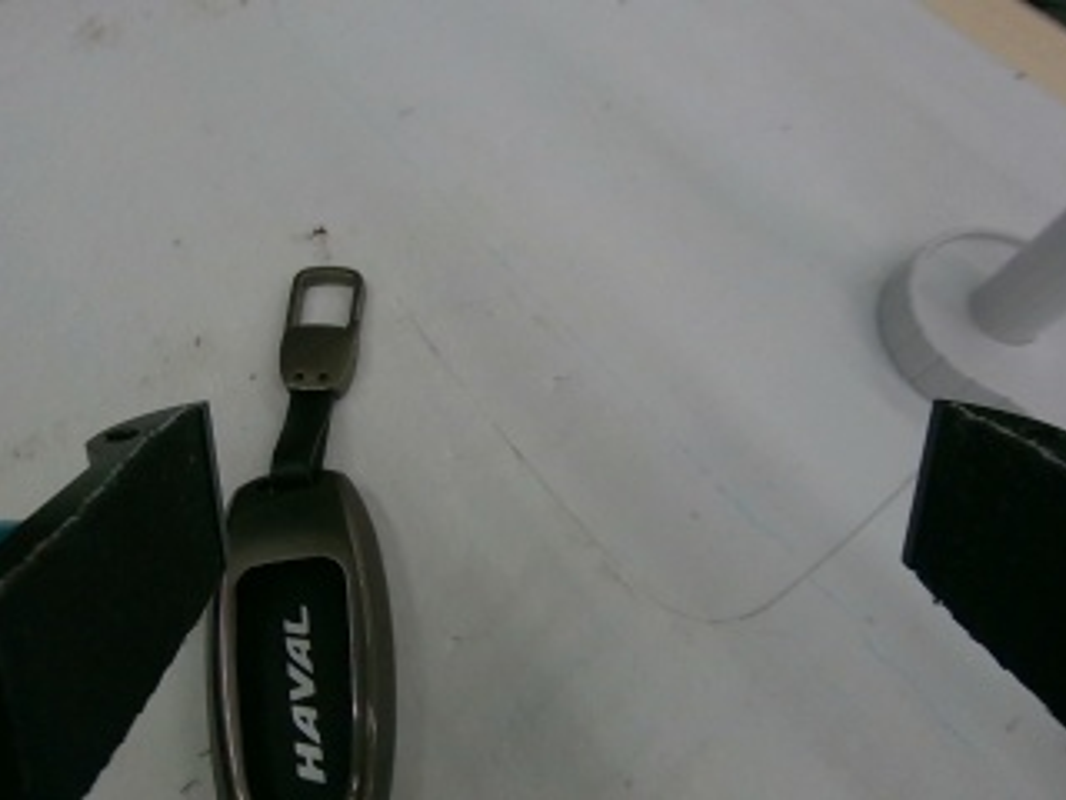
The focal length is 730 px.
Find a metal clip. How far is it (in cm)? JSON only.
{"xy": [318, 348], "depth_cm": 19.9}
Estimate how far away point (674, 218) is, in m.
0.233
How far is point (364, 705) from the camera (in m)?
0.151
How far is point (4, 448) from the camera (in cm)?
19.3
